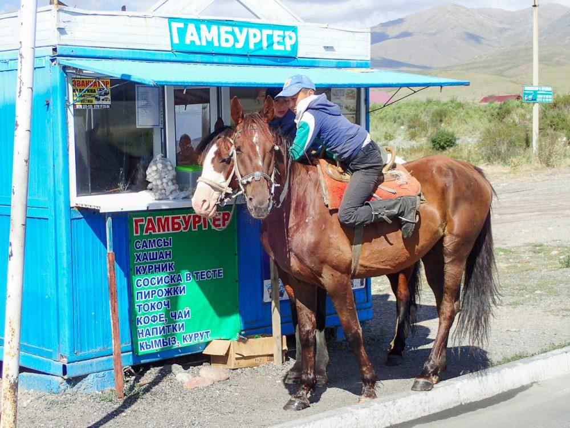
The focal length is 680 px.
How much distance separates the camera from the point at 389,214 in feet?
17.6

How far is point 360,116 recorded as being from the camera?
7.67m

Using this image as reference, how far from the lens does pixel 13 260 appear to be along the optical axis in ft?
13.9

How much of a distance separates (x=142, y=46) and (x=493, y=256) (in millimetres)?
3702

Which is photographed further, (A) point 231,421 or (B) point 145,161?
(B) point 145,161

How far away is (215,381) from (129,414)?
0.98 metres

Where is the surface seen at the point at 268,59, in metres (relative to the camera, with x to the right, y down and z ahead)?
(-0.16, -1.55, 6.84)

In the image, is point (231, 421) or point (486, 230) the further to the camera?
point (486, 230)

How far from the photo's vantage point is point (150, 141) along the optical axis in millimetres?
6258

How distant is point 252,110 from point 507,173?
17497 millimetres

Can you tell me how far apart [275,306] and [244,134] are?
2.17 m

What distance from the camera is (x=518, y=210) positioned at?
53.1 ft

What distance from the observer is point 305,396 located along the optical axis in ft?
18.1

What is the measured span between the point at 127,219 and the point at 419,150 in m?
25.2

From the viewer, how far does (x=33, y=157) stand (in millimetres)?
5816

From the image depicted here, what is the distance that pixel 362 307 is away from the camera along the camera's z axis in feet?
25.3

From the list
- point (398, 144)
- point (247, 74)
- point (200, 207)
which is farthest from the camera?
point (398, 144)

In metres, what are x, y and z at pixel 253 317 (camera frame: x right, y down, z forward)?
(-0.31, 1.01, 6.74)

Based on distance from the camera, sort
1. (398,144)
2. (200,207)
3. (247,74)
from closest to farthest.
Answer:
(200,207), (247,74), (398,144)

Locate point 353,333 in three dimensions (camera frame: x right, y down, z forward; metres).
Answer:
(0.55, 0.95, 5.47)

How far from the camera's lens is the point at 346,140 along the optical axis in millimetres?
5215

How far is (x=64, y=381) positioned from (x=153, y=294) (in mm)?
1020

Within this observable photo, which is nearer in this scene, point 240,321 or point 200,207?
point 200,207
